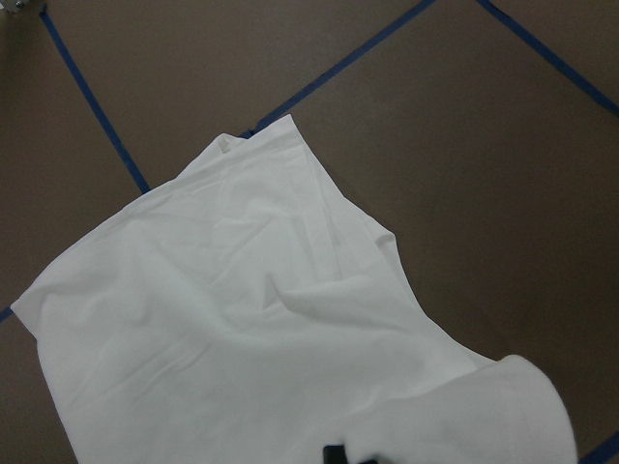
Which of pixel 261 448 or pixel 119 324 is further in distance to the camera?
pixel 119 324

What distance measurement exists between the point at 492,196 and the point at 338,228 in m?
0.14

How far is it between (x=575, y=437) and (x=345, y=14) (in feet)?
1.45

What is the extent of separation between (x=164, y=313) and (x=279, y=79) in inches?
10.44

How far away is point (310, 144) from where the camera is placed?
443 mm

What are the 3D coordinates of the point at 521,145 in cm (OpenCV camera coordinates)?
(18.6, -7.5, 39.4)

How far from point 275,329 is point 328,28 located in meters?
0.32

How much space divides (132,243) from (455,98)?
0.35 metres

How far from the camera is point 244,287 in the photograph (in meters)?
0.41

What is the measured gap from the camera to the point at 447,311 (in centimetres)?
36.7

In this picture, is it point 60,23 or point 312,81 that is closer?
point 312,81

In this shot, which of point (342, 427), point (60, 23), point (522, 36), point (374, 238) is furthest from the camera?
point (60, 23)

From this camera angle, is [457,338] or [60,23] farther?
[60,23]

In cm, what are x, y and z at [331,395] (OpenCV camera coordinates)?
(1.7, 13.6, 36.6)

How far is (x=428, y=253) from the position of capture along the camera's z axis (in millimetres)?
384

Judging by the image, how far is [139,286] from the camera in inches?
17.03

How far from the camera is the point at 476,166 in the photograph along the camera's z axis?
15.66 inches

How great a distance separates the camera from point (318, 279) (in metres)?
0.40

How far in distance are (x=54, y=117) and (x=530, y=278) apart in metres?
0.54

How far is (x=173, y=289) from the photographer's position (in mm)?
423

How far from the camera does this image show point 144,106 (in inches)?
19.87

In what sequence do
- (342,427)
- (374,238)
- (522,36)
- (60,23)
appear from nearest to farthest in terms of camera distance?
1. (342,427)
2. (374,238)
3. (522,36)
4. (60,23)

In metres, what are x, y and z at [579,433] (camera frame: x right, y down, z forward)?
(0.194, 0.147, 0.322)
